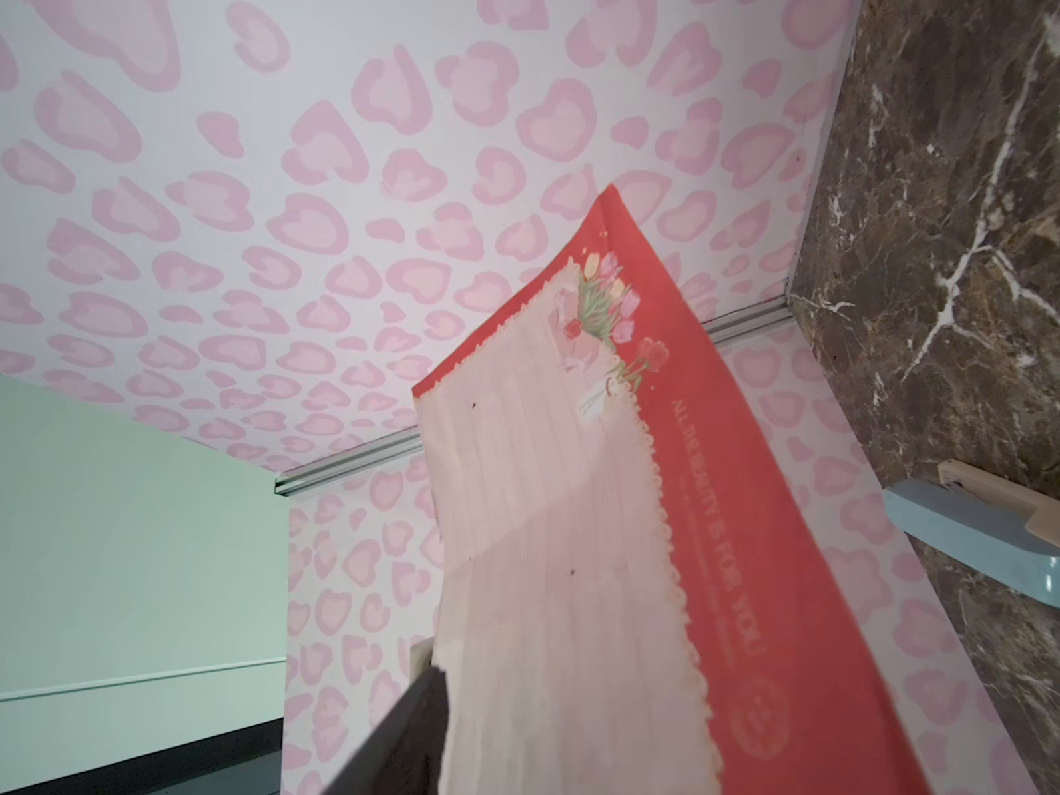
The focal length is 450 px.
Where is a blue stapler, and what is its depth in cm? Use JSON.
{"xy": [1033, 540], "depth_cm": 27.1}
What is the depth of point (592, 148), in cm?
43.4
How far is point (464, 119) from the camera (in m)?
0.39
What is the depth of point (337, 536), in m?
0.81
